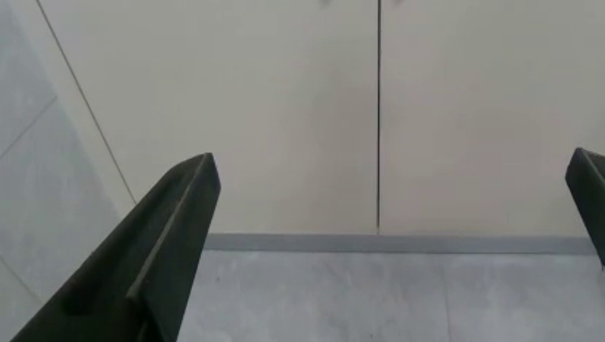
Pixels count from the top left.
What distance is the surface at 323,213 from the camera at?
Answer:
782mm
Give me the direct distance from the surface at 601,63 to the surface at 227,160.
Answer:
525mm
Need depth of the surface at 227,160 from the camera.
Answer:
733mm
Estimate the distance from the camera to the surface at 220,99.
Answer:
659mm
